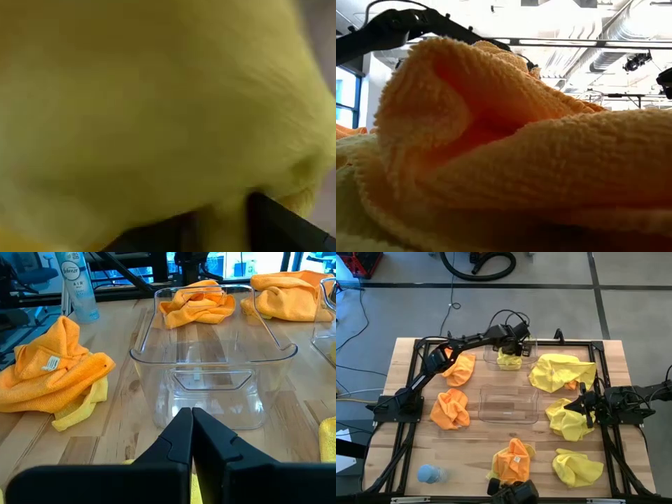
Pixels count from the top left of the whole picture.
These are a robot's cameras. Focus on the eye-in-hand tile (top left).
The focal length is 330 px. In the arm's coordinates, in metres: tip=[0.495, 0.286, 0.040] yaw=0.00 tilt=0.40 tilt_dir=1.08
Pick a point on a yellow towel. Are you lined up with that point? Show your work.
Yellow towel: pixel (216, 220)
Going straight down, the gripper lands at: (219, 210)
Offset right in the image ≈ -0.005 m
Offset up in the image ≈ 0.000 m
Image right, in the arm's axes = (cos(yaw), sin(yaw)) = (cos(0.00), sin(0.00)) = (1.000, 0.000)
Image up, in the arm's axes = (-sin(yaw), cos(yaw)) = (0.000, 1.000)
Move = offset right × image right + offset up × image up = -0.005 × (1.000, 0.000) + 0.000 × (0.000, 1.000) = (-0.005, 0.000) m
New position = tip + move = (0.495, 0.286) + (-0.005, 0.000) = (0.490, 0.286) m
Length of the move = √((-0.005)² + 0.000²) = 0.005 m
Lined up (within 0.02 m)? 0.005 < 0.02, so yes
